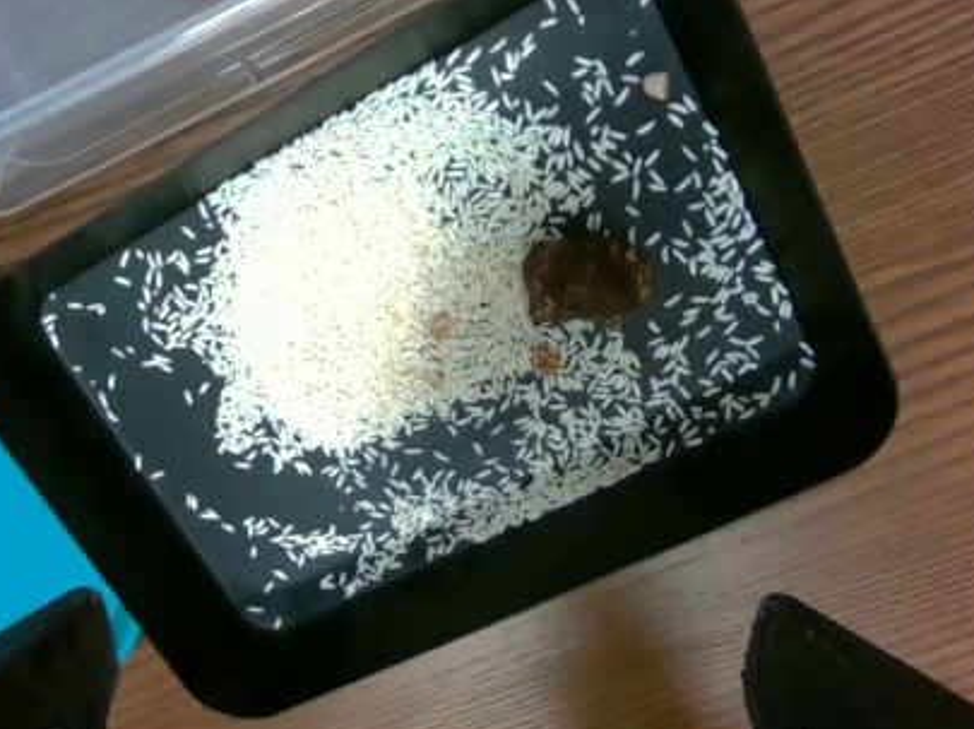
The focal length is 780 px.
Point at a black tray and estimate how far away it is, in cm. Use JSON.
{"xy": [253, 667], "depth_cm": 31.7}
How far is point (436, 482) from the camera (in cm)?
30.4
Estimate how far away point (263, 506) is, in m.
0.312
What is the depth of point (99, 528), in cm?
28.8
